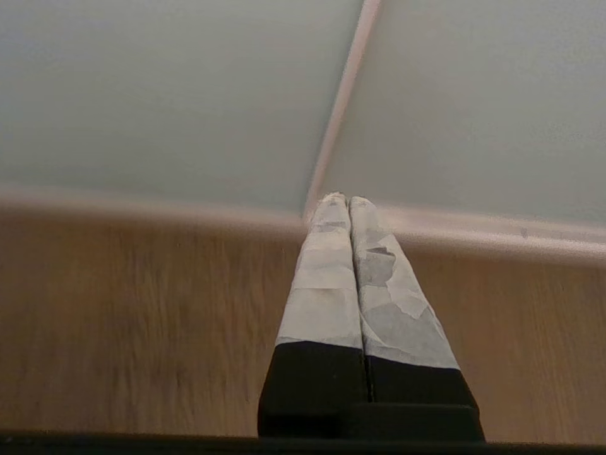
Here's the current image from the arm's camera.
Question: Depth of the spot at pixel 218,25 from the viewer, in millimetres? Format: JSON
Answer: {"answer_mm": 378}

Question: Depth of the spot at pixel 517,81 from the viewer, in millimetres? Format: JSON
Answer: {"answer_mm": 423}

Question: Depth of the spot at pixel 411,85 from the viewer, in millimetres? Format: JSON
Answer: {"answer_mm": 440}

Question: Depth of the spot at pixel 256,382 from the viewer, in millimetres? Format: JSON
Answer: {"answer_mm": 711}

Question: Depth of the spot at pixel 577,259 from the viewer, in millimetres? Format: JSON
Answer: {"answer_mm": 871}

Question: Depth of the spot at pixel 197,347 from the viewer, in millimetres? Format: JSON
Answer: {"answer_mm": 721}

